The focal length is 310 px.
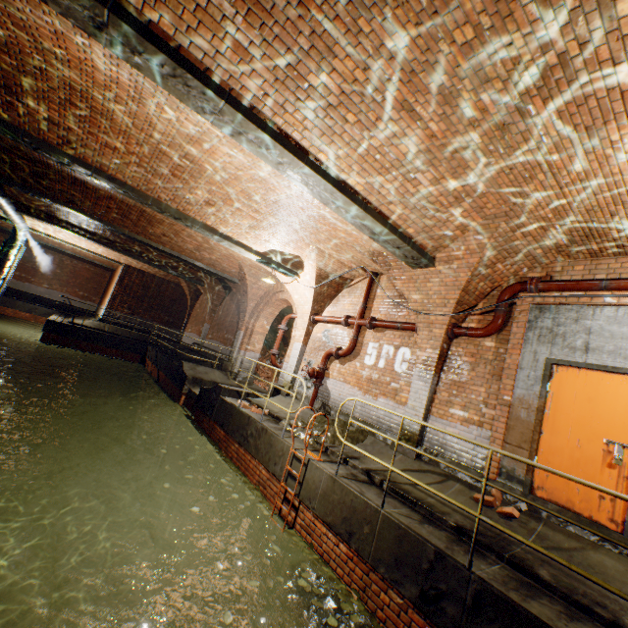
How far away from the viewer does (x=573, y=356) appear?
5.11 m

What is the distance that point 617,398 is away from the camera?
180 inches

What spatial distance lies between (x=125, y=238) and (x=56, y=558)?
12084mm

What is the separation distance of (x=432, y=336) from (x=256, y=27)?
6.00 m

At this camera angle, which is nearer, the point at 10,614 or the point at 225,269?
the point at 10,614

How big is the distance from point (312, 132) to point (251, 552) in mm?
7455

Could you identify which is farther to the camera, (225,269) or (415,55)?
(225,269)

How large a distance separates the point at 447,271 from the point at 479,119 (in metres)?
3.25

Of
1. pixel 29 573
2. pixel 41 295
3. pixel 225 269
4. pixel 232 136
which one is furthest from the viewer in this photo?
pixel 41 295

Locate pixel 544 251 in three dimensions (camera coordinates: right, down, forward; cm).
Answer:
(409, -111, 558)

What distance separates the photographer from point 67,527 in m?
9.44

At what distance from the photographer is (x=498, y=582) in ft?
11.0

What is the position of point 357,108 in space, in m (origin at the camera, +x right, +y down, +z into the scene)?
(0.52, -2.45, 3.75)

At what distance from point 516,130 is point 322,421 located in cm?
711

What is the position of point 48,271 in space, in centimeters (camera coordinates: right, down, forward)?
(-2173, -349, 2570)

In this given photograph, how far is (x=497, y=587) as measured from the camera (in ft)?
10.6

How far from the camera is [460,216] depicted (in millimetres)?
5199

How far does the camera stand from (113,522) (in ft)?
32.3

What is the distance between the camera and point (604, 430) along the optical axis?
15.0 feet

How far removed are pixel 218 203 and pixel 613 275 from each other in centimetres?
792

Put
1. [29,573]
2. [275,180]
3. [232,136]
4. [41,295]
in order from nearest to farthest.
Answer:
[232,136] < [275,180] < [29,573] < [41,295]

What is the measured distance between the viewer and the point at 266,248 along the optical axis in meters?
9.33

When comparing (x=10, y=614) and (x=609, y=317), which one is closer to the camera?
(x=609, y=317)
